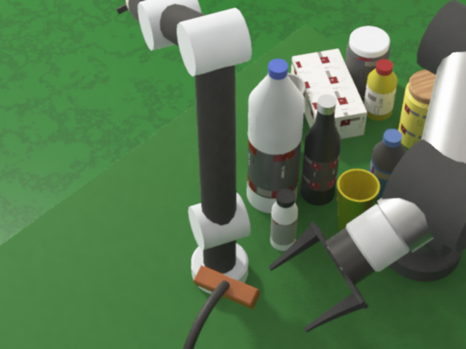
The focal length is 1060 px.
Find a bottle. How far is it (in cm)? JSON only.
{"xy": [321, 155], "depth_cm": 173.0}
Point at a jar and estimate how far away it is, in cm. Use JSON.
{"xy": [365, 54], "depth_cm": 191.2}
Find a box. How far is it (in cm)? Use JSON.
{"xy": [334, 82], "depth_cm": 193.8}
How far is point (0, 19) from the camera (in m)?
3.420
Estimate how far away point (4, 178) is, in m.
2.993
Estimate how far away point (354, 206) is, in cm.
171.1
